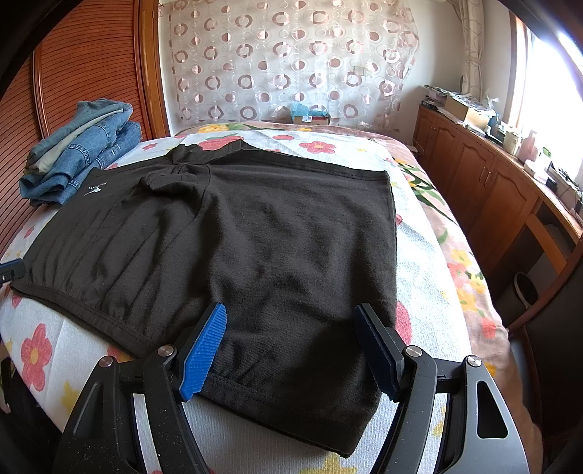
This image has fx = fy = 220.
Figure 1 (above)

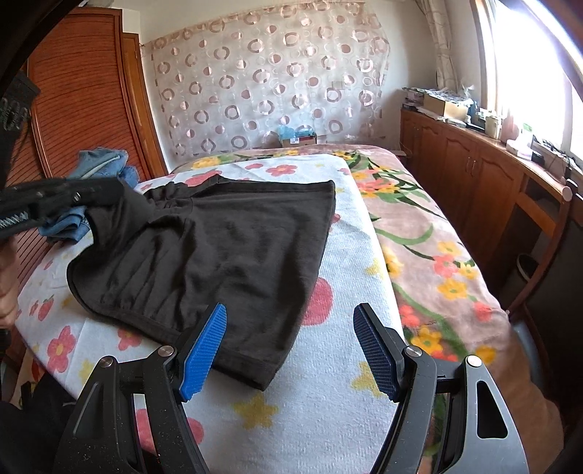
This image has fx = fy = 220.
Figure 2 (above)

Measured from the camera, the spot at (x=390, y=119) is 1.754 meters away.
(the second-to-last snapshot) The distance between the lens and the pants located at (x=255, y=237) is 0.171 meters.
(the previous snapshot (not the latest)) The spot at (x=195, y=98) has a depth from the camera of 1.725 meters.
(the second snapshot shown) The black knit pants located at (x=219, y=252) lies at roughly 0.227 meters from the camera.
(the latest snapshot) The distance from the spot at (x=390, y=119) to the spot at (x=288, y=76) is 1.044 meters.
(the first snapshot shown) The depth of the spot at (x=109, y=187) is 0.248 meters.
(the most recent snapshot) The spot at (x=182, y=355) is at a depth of 0.072 meters.
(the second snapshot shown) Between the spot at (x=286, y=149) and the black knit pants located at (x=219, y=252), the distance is 1.349 meters.
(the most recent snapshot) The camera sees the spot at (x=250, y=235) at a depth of 0.246 meters.
